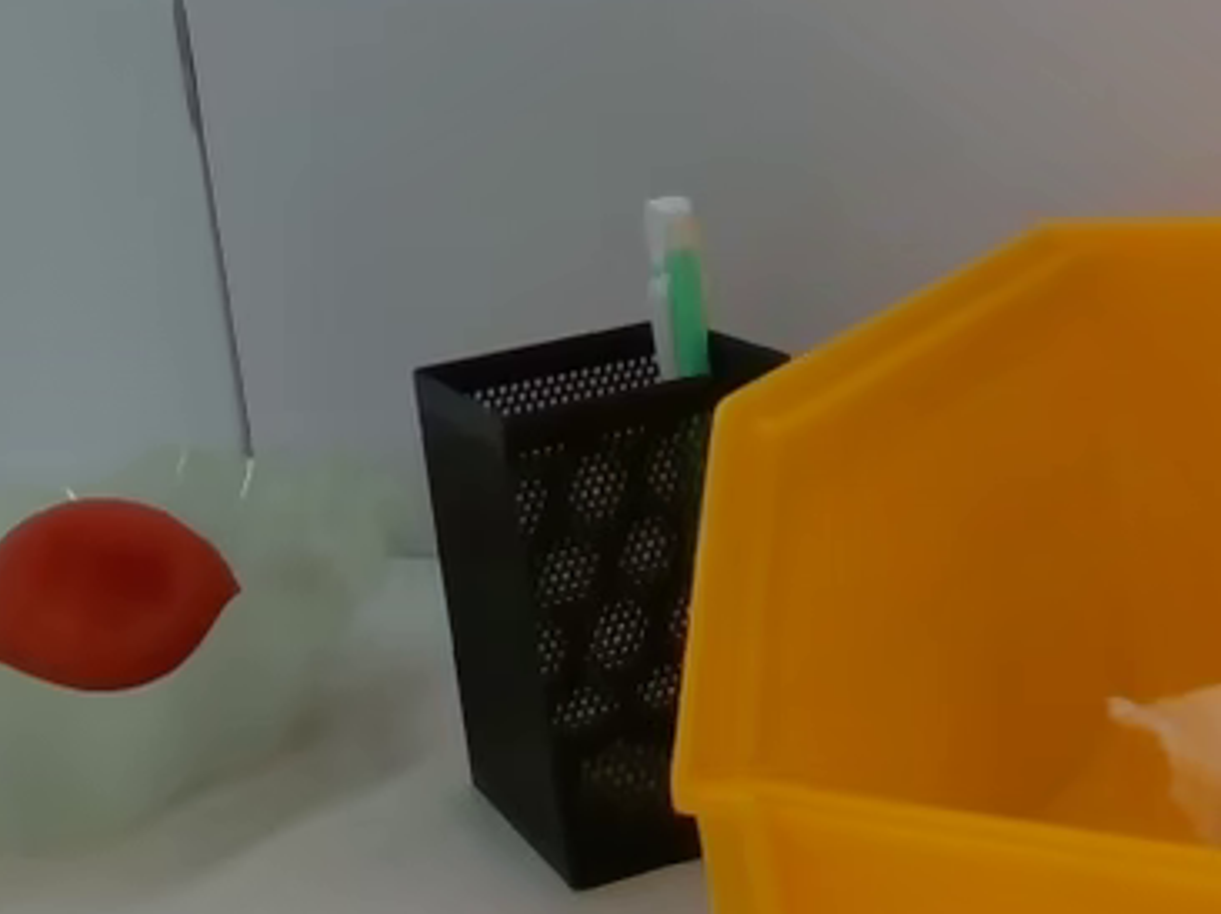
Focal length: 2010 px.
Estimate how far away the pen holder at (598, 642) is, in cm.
49.0
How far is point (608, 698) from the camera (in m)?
0.454
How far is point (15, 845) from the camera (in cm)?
51.7
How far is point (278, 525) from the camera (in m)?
0.637
